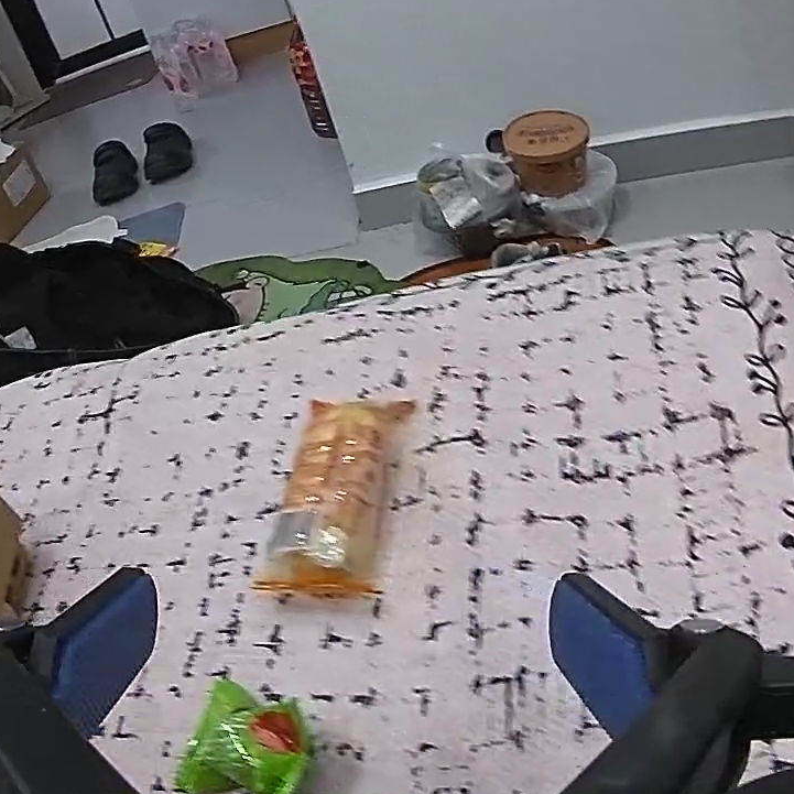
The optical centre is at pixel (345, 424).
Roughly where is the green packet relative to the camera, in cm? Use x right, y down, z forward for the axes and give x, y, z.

-3.3, 11.6, 24.4

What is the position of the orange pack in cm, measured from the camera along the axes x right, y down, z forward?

-0.7, 4.6, 31.3

